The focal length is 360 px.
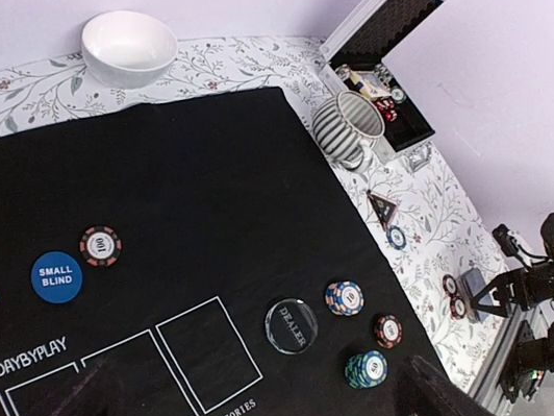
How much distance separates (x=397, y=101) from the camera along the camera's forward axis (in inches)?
27.24

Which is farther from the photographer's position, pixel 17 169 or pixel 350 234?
pixel 350 234

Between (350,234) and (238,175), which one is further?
(350,234)

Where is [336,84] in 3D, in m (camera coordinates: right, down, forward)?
(0.107, -0.216, 0.596)

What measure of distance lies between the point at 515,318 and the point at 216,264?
0.64m

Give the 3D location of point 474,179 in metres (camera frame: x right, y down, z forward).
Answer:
(0.462, -0.063, 0.744)

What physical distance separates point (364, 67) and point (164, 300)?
0.58 metres

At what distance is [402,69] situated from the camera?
0.78 meters

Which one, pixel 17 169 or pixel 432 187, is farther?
pixel 432 187

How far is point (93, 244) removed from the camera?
0.991 ft

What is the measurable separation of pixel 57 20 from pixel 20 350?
361 mm

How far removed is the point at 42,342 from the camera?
243 mm

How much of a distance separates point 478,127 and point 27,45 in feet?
2.76

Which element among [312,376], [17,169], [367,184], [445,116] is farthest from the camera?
[445,116]

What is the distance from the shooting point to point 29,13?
289 mm

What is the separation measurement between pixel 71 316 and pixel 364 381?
1.006 feet

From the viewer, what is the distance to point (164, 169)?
379mm

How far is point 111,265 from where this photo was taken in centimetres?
30.7

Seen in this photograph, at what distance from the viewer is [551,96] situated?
55.1 cm

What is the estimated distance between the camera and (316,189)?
18.90 inches

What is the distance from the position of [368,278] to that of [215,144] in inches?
10.36

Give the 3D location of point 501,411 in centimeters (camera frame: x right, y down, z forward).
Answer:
(40.1, 35.8, 47.3)

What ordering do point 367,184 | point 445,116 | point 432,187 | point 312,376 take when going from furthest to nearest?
point 445,116 → point 432,187 → point 367,184 → point 312,376
